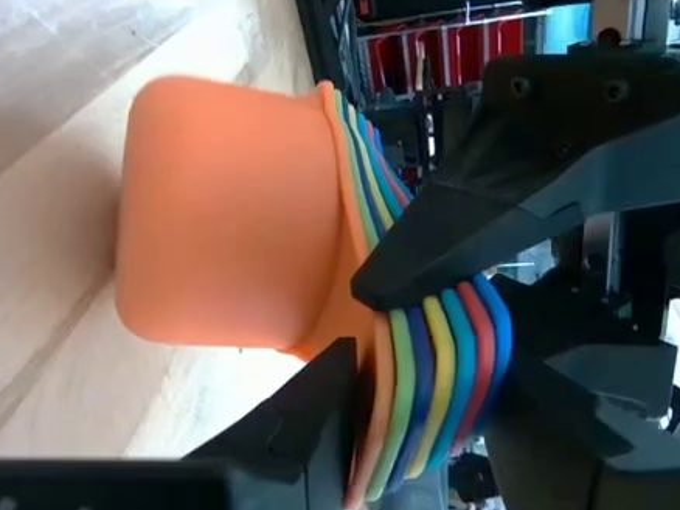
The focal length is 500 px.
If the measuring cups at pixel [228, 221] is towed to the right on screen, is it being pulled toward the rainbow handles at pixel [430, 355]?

yes

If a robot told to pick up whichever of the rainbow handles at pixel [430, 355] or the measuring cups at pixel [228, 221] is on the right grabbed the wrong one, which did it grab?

the measuring cups

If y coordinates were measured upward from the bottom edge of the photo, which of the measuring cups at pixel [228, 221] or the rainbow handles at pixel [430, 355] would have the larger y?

the measuring cups

